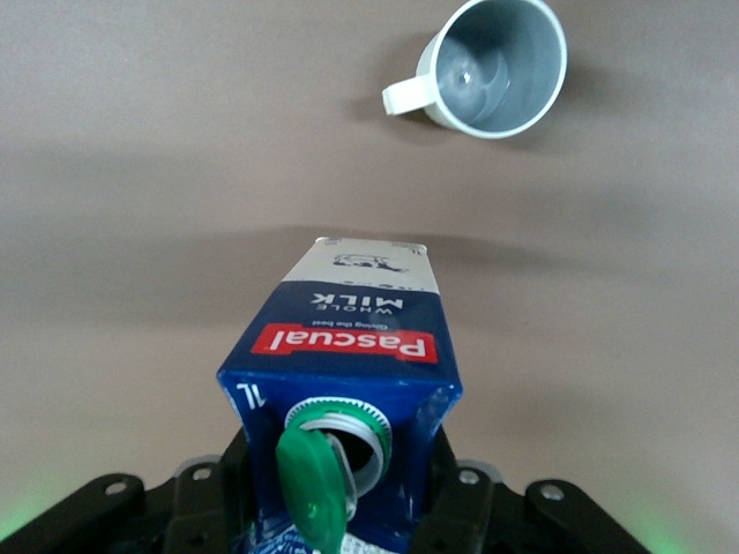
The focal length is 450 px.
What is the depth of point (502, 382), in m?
0.46
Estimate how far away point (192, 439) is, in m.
0.47
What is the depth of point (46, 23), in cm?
33.1
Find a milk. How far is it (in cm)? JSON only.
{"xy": [348, 347], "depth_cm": 13.8}
